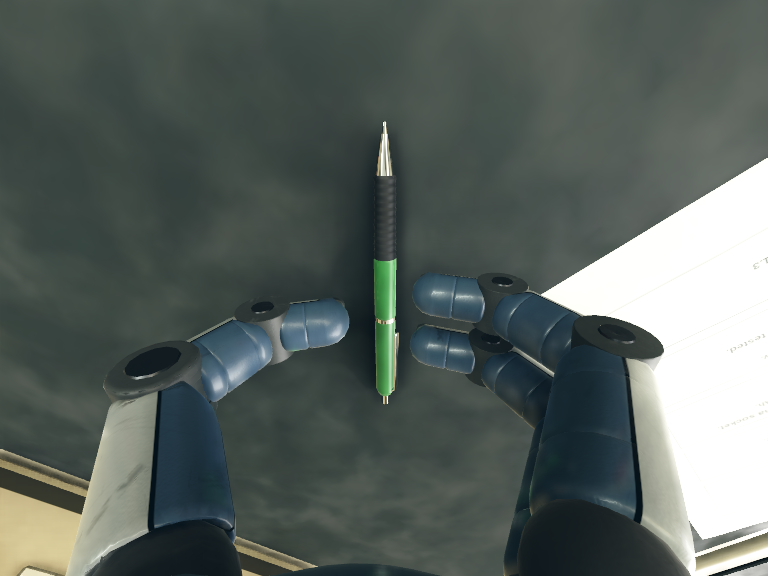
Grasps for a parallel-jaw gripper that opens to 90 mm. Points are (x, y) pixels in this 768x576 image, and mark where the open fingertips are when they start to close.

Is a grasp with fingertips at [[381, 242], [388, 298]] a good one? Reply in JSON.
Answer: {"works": false, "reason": "too_narrow"}

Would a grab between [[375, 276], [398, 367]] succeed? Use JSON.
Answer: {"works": false, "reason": "too_narrow"}

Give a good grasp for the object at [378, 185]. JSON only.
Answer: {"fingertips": [[352, 283], [417, 281]]}

